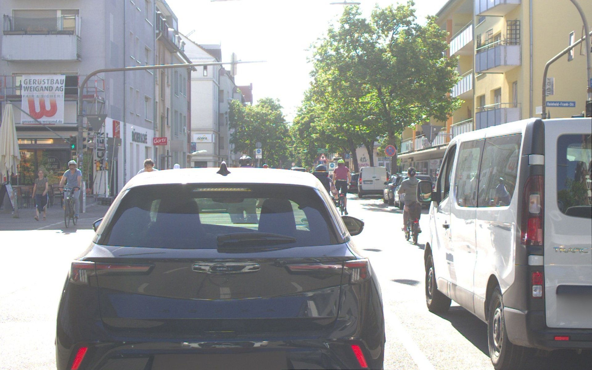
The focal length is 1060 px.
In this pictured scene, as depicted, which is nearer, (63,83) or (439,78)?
(63,83)

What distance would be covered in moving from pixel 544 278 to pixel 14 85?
1665 inches

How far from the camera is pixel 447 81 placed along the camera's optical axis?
2203 inches

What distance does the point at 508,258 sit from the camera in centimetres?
799

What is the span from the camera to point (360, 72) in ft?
180

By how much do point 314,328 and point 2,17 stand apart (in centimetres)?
4423

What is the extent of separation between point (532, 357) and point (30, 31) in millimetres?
40586

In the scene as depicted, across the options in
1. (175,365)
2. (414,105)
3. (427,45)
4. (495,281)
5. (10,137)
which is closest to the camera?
(175,365)

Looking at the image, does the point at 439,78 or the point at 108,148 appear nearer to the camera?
the point at 108,148

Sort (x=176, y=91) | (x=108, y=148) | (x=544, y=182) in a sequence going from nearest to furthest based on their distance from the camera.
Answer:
(x=544, y=182) → (x=108, y=148) → (x=176, y=91)

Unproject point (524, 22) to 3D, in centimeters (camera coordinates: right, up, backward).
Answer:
(1084, 741, -4977)

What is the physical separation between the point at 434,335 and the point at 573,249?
9.85ft

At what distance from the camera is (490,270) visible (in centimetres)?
867

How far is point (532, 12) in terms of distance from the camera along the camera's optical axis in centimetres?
4711

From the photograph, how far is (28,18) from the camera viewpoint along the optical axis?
47.0 metres

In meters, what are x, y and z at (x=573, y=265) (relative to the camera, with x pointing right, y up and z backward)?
(1.93, -0.57, -7.28)

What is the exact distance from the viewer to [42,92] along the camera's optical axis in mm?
44323

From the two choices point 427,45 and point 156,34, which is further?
point 156,34

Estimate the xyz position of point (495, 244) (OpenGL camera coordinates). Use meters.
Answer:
(1.61, -0.50, -8.44)

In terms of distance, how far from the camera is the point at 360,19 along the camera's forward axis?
184 feet

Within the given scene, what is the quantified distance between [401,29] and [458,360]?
48256mm

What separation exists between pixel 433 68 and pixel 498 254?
148 ft

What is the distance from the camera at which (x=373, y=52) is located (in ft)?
181
